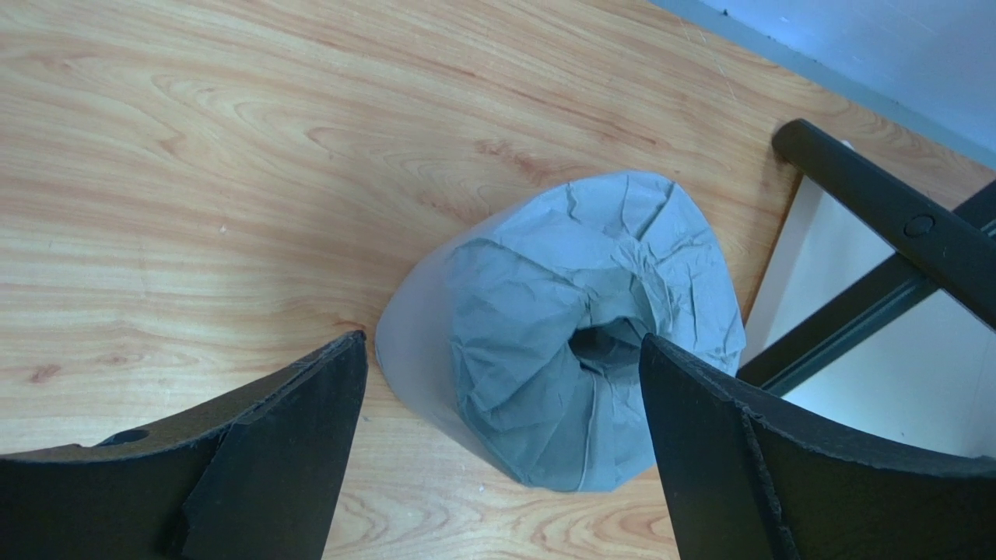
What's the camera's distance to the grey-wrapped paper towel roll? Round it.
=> 6in
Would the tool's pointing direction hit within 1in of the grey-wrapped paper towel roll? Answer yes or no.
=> yes
